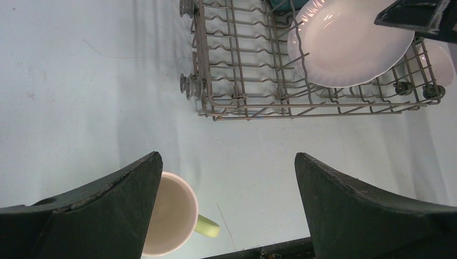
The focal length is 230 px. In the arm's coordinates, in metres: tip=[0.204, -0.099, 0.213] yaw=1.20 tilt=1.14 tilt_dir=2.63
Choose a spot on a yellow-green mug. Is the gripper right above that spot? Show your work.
Yellow-green mug: at (177, 219)
Going straight down, the gripper lands at: (185, 173)
Offset right in the picture: about -0.016 m
Offset up in the picture: about -0.055 m
Picture right, in the arm's axes = (cos(yaw), sin(yaw)) = (cos(1.20), sin(1.20)) = (0.362, 0.932)
Picture up, in the arm's axes = (-sin(yaw), cos(yaw)) = (-0.932, 0.362)
Move = offset right * picture right + offset up * picture up = -0.016 * (0.362, 0.932) + (-0.055) * (-0.932, 0.362) = (0.045, -0.035) m
Target = tip + move = (0.204, -0.099) + (0.045, -0.035) = (0.249, -0.134) m
Length of the move = sqrt(0.045^2 + (-0.035)^2) = 0.057 m
Lined up (within 0.02 m)? 0.057 >= 0.02, so no
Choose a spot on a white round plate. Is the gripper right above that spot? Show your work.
White round plate: at (356, 48)
Going straight down, the gripper lands at: (185, 173)
Offset right in the picture: about 0.247 m
Offset up in the picture: about 0.195 m
Picture right, in the arm's axes = (cos(yaw), sin(yaw)) = (cos(1.20), sin(1.20)) = (0.362, 0.932)
Picture up, in the arm's axes = (-sin(yaw), cos(yaw)) = (-0.932, 0.362)
Move = offset right * picture right + offset up * picture up = 0.247 * (0.362, 0.932) + 0.195 * (-0.932, 0.362) = (-0.092, 0.301) m
Target = tip + move = (0.204, -0.099) + (-0.092, 0.301) = (0.112, 0.202) m
Length of the move = sqrt((-0.092)^2 + 0.301^2) = 0.315 m
Lined up (within 0.02 m)? 0.315 >= 0.02, so no
